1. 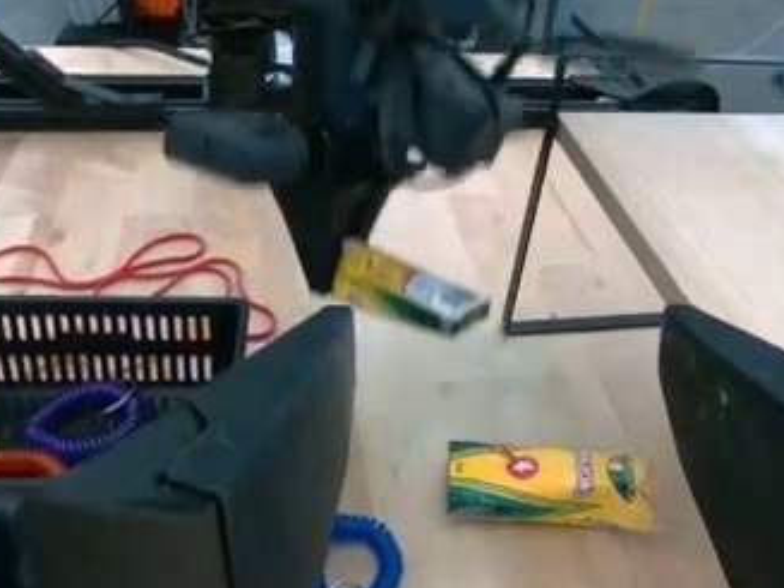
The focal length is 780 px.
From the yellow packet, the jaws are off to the left as seen in the photo.
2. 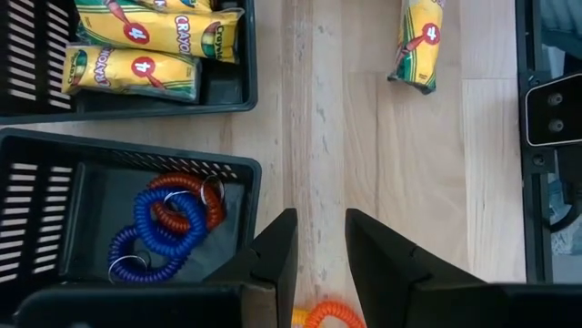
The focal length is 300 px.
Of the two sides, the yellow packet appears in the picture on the left.
